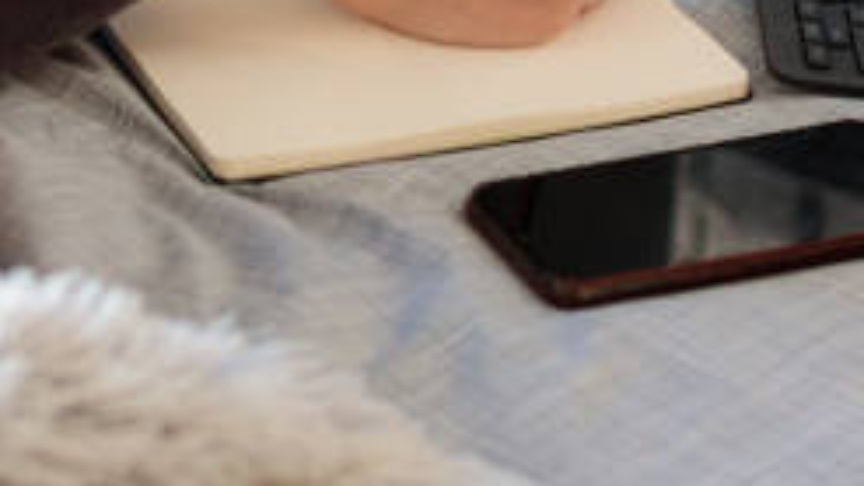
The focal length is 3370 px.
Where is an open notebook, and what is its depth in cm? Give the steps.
Pixel: (379, 78)
Edge pixels: (113, 36), (701, 29)
Apparent span = sqrt((701 - 113)^2 + (36 - 29)^2) = 588 px
Real span: about 22.2 cm
Depth = focal length * real span / apparent span = 3370 * 22.2 / 588 = 127.2 cm
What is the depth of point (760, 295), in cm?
116.5
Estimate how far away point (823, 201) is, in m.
1.202
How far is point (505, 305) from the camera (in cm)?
115.9
